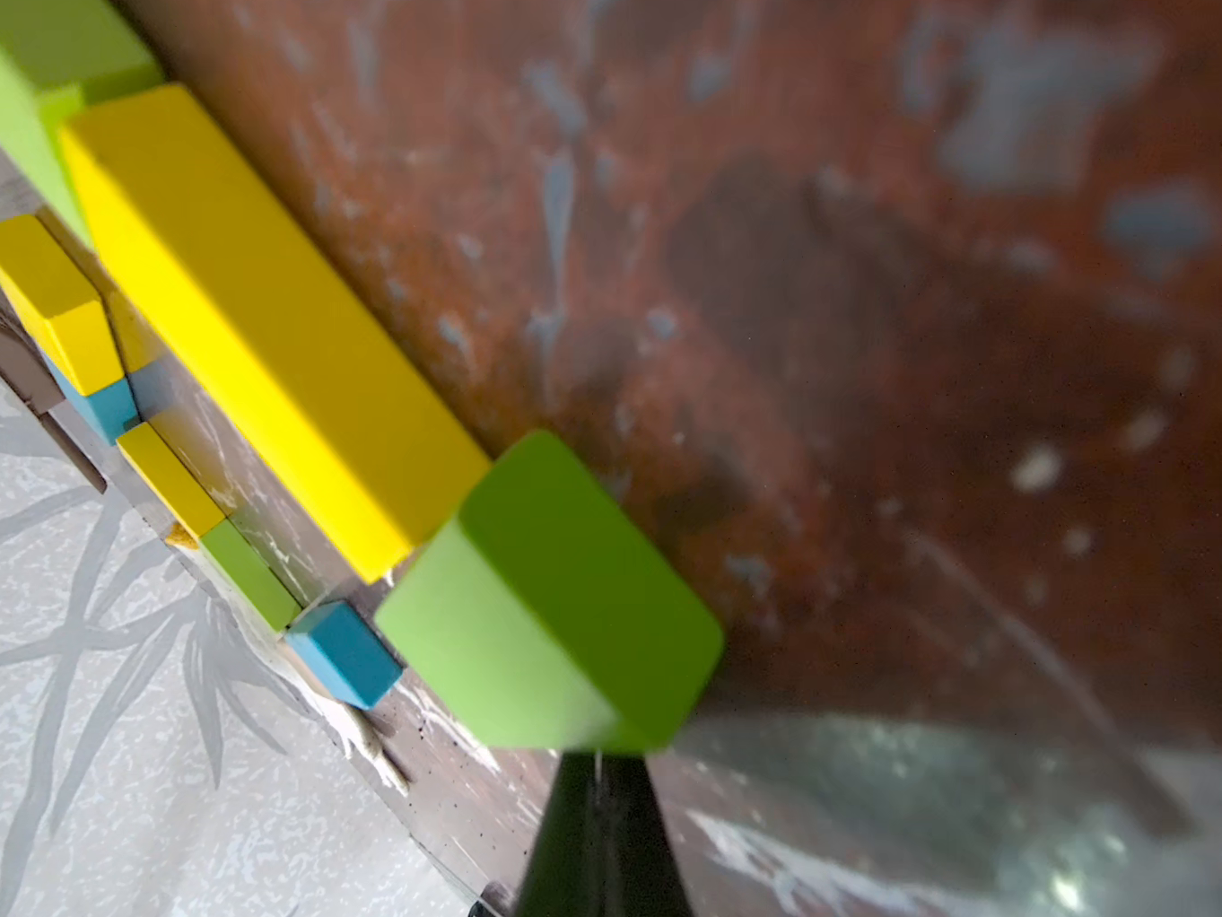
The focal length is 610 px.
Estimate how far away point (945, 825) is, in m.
0.060
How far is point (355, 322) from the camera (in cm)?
7.3
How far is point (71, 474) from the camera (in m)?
0.703
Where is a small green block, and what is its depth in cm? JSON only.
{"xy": [224, 543], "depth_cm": 25.6}
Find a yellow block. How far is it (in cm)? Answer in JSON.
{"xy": [51, 292], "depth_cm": 17.0}
